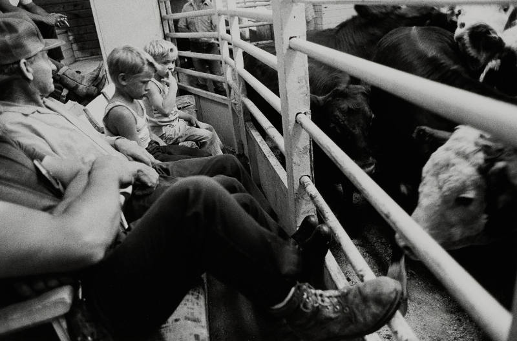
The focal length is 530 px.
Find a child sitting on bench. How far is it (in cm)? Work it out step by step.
Pixel: (132, 107)
Opposite edges: (113, 50), (161, 160)
Size in the image = √((161 − 113)² + (160 − 50)²) = 120 px
Actual size ≈ 56.3 cm
Depth = focal length × actual size / size in the image = 530 × 56.3 / 120 = 248.7 cm
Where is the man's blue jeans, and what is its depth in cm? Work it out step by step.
Pixel: (191, 254)
Opposite edges: (84, 290), (280, 227)
Size in the image = √((280 − 84)² + (290 − 227)²) = 206 px
Actual size ≈ 63.8 cm
Depth = focal length × actual size / size in the image = 530 × 63.8 / 206 = 164.1 cm
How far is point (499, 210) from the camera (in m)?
1.982
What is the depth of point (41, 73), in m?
1.831
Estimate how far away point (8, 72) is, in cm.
177.3
